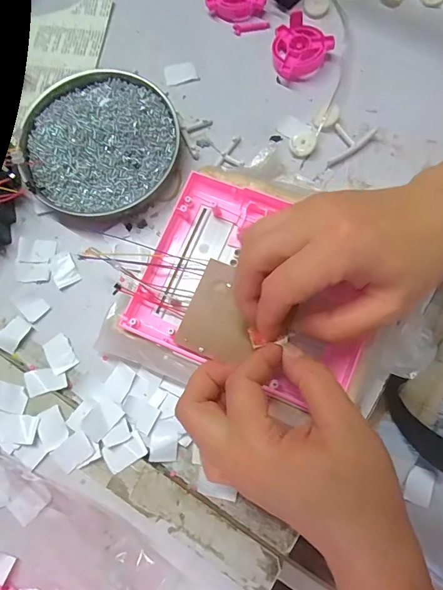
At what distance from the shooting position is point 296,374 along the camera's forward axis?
22.5cm

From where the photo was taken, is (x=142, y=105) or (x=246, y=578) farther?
(x=142, y=105)

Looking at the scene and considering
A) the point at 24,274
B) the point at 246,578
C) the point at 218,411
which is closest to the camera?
the point at 218,411

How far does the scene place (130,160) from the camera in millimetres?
349

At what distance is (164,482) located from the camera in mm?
291

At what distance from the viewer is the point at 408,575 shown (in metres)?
0.188

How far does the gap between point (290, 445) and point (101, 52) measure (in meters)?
0.390

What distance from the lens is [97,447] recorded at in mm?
294

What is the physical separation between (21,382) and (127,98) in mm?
254

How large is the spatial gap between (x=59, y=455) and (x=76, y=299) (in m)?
0.122

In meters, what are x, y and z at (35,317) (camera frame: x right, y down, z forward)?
(-0.153, 0.018, 0.332)

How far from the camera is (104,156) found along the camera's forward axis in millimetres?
351

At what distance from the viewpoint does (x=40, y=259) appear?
34.2 centimetres

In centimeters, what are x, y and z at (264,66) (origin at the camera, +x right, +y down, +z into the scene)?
(4.0, -21.5, 37.7)

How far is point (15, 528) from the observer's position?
0.288 meters

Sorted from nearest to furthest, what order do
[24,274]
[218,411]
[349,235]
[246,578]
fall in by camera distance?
[349,235] → [218,411] → [246,578] → [24,274]

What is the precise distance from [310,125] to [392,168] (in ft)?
0.265

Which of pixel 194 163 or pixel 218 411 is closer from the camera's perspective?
pixel 218 411

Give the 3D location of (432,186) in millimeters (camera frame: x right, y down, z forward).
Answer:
(119, -61, 226)

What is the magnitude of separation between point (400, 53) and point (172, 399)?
1.228 ft

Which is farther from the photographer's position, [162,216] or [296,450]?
[162,216]

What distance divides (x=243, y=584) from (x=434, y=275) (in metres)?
0.238

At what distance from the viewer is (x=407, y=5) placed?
38.5cm
